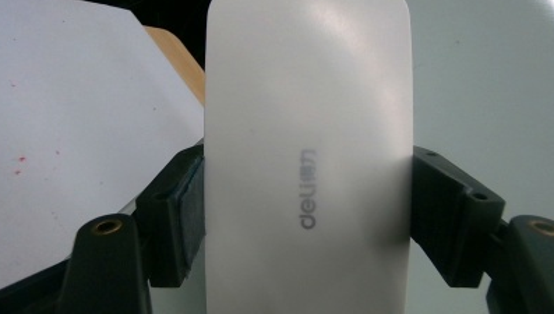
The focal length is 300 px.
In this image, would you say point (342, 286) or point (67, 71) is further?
point (67, 71)

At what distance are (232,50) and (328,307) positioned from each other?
0.08m

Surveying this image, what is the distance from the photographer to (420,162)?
8.7 centimetres

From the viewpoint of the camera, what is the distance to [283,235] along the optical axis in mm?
89

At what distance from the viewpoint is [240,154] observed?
0.293 feet

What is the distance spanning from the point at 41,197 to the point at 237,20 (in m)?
0.21

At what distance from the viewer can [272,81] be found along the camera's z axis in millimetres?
89

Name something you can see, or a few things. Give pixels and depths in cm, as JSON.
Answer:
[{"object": "white eraser", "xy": [309, 130], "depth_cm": 8.9}]

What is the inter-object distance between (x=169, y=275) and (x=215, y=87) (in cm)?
5.2

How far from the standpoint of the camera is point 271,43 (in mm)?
89

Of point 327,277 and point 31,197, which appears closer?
point 327,277

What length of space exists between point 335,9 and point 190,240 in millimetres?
77

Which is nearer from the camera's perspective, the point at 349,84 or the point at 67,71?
the point at 349,84

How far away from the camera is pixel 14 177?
0.21m

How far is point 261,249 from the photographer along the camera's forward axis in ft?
0.29

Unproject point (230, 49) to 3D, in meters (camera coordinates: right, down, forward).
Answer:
(-0.013, -0.032, 0.089)

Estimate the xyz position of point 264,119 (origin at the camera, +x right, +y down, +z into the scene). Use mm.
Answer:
(-4, -11, 89)

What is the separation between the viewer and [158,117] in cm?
34.8
